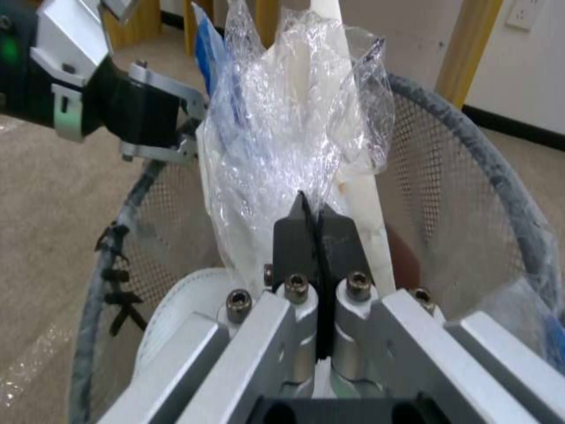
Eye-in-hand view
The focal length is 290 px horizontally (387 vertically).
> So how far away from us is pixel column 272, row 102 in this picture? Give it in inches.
6.0 inches
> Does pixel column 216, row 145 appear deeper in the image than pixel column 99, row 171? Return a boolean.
false
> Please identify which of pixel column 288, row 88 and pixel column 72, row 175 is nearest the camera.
pixel column 288, row 88
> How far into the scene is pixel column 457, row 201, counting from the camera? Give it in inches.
6.5 inches
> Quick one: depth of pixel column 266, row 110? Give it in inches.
6.0 inches
